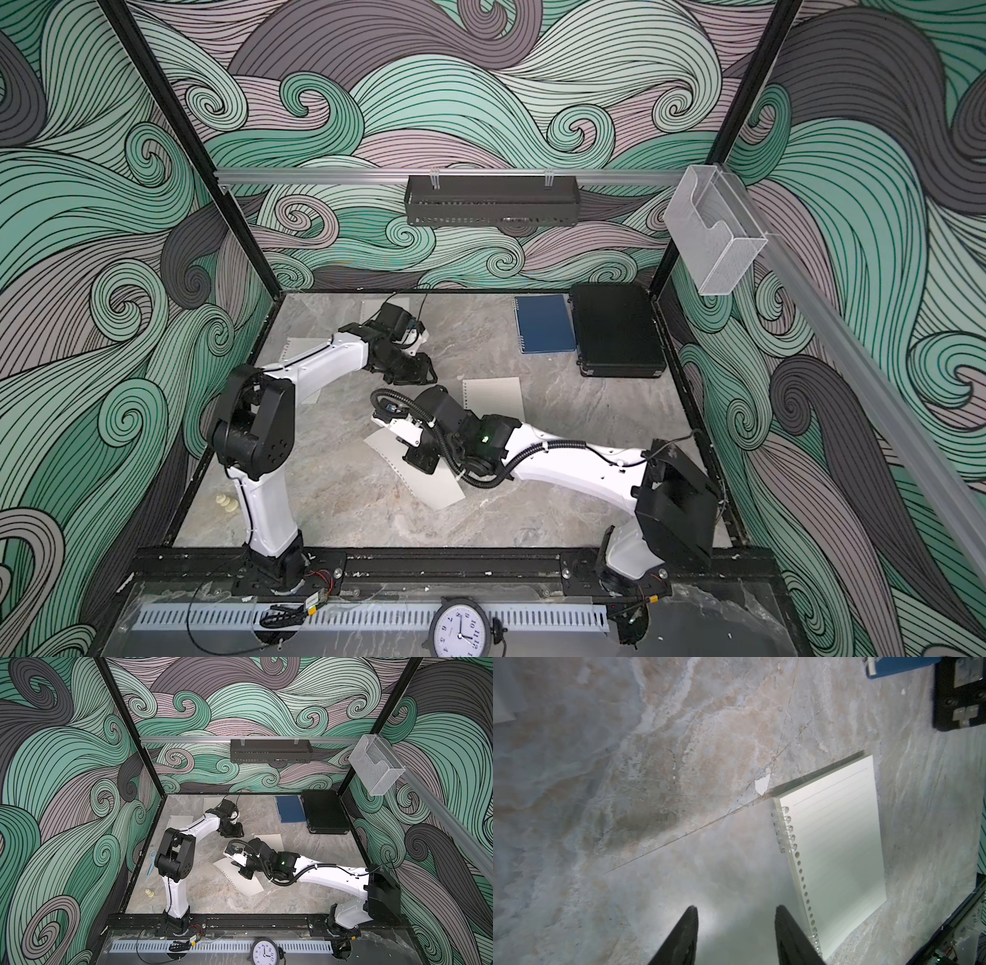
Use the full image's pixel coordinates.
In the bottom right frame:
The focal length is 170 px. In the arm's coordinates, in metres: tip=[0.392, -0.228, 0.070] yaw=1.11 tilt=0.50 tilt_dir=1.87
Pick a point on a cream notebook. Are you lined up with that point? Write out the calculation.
Cream notebook: pixel (840, 844)
Going straight down, the gripper lands at: (710, 864)
Gap right in the picture ~ 0.161 m
Gap up in the picture ~ -0.001 m
Picture right, in the arm's axes = (cos(yaw), sin(yaw)) = (cos(1.11), sin(1.11)) = (0.445, 0.896)
Picture up, in the arm's axes = (-sin(yaw), cos(yaw)) = (-0.896, 0.445)
Move = gap right * picture right + gap up * picture up = 0.161 * (0.445, 0.896) + (-0.001) * (-0.896, 0.445) = (0.073, 0.144) m
Goal = tip + move = (0.392, -0.228) + (0.073, 0.144) = (0.465, -0.084) m
Distance to move = sqrt(0.073**2 + 0.144**2) = 0.161 m
Lined up (within 0.02 m)? 0.161 >= 0.02, so no
